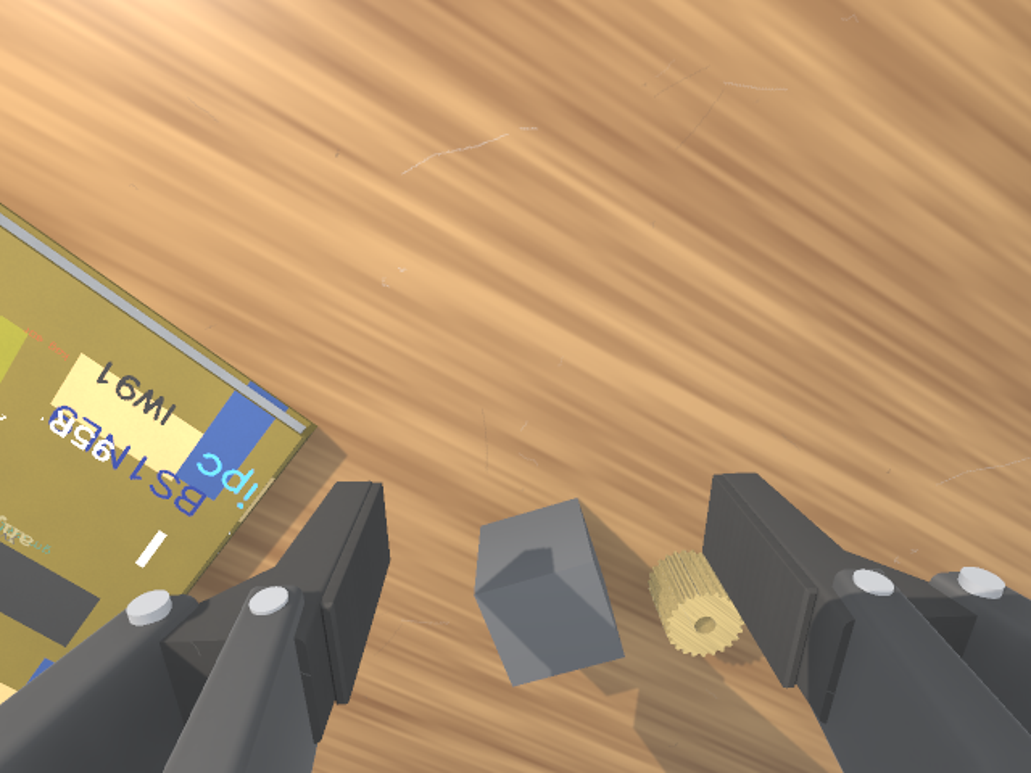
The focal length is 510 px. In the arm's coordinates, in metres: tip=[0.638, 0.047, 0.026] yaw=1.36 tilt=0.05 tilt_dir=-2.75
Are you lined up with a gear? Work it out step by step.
Gear: pixel (691, 599)
Going straight down, the gripper lands at: (535, 420)
Offset right in the image: about 0.046 m
Offset up in the image: about -0.049 m
Image right, in the arm's axes = (cos(yaw), sin(yaw)) = (cos(1.36), sin(1.36)) = (0.209, 0.978)
Image up, in the arm's axes = (-sin(yaw), cos(yaw)) = (-0.978, 0.209)
Move = offset right * image right + offset up * image up = 0.046 * (0.209, 0.978) + (-0.049) * (-0.978, 0.209) = (0.058, 0.035) m
Target = tip + move = (0.638, 0.047) + (0.058, 0.035) = (0.696, 0.082) m
Length of the move = sqrt(0.058^2 + 0.035^2) = 0.068 m
Lined up (within 0.02 m)? 0.068 >= 0.02, so no
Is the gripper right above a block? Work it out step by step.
Block: pixel (545, 595)
Going straight down, the gripper lands at: (535, 420)
Offset right in the image: about 0.002 m
Offset up in the image: about -0.036 m
Image right, in the arm's axes = (cos(yaw), sin(yaw)) = (cos(1.36), sin(1.36)) = (0.209, 0.978)
Image up, in the arm's axes = (-sin(yaw), cos(yaw)) = (-0.978, 0.209)
Move = offset right * image right + offset up * image up = 0.002 * (0.209, 0.978) + (-0.036) * (-0.978, 0.209) = (0.036, -0.006) m
Target = tip + move = (0.638, 0.047) + (0.036, -0.006) = (0.674, 0.041) m
Length of the move = sqrt(0.036^2 + (-0.006)^2) = 0.036 m
Lined up (within 0.02 m)? 0.036 >= 0.02, so no
